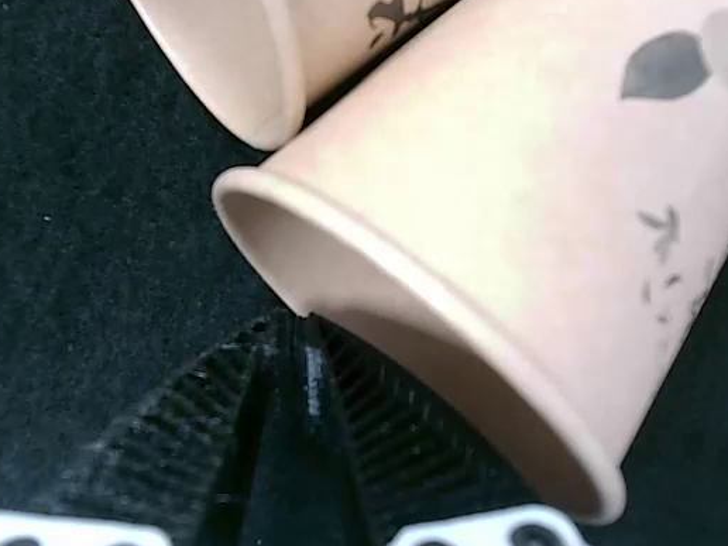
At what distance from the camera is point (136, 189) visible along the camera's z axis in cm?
13.3

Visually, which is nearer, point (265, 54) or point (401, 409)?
point (401, 409)

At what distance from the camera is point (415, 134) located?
0.288 feet

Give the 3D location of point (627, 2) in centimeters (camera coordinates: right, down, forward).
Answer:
(4.0, -4.1, 9.8)

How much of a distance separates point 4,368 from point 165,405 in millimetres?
53

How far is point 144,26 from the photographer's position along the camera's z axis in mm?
136

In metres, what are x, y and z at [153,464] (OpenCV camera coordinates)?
(-0.029, 0.026, 0.088)

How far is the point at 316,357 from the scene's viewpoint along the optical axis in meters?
0.114

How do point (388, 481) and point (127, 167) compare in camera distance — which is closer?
point (388, 481)

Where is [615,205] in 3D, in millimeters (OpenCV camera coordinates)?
(34, -9, 88)

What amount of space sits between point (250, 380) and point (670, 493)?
4.06 inches

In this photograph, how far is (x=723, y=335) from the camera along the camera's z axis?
15.3 cm

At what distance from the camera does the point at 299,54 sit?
9.3 centimetres

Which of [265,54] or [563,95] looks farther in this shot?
[265,54]

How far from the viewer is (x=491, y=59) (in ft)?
0.308

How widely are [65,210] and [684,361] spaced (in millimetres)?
141

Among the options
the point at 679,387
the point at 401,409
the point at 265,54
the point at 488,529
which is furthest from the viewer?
the point at 679,387

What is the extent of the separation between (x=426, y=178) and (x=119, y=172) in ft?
0.256

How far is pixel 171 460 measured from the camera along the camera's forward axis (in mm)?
89

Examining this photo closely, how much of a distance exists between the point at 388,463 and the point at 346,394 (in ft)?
0.055

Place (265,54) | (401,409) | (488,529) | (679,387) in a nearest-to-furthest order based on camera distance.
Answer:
(488,529) → (401,409) → (265,54) → (679,387)

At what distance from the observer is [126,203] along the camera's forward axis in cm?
13.3

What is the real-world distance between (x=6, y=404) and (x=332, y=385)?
2.85 inches
